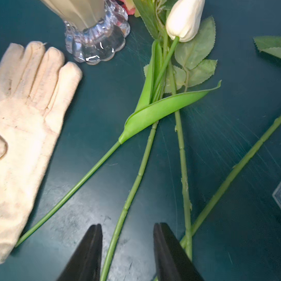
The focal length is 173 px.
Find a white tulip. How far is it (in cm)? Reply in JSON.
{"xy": [185, 15], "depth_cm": 17.9}
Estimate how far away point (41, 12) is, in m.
0.281
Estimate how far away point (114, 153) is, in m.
0.203
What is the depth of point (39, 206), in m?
0.209
